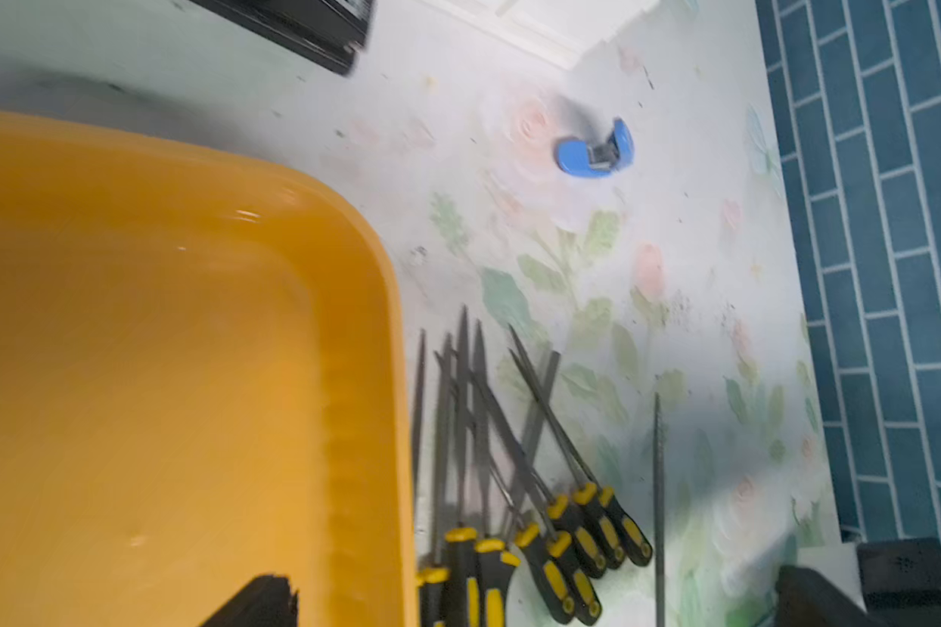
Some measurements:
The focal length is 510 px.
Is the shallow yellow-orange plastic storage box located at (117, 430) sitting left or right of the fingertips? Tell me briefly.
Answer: Confirmed: left.
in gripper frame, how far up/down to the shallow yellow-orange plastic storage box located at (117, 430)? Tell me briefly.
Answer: It's 44 mm down in the gripper's frame.
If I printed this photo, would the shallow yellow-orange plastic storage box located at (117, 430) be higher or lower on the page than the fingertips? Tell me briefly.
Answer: In the photo, the shallow yellow-orange plastic storage box located at (117, 430) appears higher than the fingertips.
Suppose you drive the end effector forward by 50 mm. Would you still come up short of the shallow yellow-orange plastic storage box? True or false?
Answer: True.
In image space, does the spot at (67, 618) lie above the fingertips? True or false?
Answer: False.
